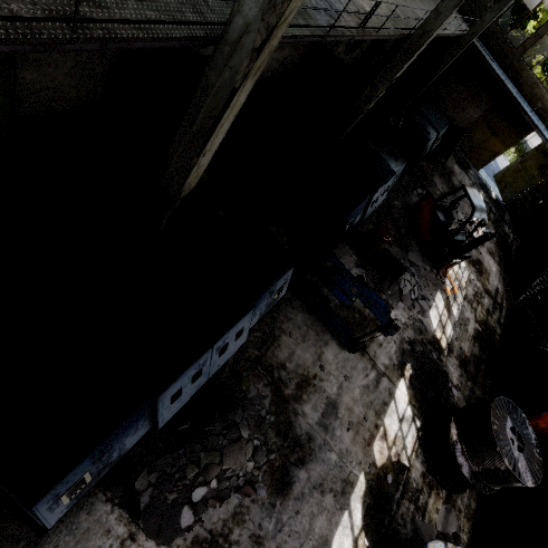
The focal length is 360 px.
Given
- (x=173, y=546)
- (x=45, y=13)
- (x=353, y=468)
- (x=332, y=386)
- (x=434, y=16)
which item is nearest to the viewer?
(x=45, y=13)

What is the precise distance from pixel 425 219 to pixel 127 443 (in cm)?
1311

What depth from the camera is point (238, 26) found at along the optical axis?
447 centimetres

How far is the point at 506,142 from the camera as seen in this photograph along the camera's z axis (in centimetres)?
2217

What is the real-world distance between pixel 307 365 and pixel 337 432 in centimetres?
162

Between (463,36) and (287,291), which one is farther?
(463,36)

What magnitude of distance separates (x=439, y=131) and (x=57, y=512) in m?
18.1

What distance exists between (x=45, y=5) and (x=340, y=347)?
26.2 ft

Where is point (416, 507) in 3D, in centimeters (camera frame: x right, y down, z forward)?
(336, 552, 786)

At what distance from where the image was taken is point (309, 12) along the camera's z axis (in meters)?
6.93

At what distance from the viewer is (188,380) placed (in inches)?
191

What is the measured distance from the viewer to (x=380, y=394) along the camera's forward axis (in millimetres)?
8988

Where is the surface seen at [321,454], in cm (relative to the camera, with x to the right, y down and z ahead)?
(101, 384, 721)

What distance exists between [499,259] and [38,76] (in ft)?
65.8

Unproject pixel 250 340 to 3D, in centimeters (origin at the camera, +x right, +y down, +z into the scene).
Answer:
(-50, 149, 765)

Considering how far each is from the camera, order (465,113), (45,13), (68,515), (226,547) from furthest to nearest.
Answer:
(465,113) → (226,547) → (68,515) → (45,13)

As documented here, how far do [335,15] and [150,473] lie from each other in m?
9.29

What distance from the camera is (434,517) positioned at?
26.3ft

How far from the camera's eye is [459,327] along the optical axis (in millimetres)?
12873

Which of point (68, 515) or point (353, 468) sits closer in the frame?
point (68, 515)

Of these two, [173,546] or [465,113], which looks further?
[465,113]

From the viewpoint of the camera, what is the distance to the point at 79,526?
4691 millimetres

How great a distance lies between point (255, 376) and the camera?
727cm
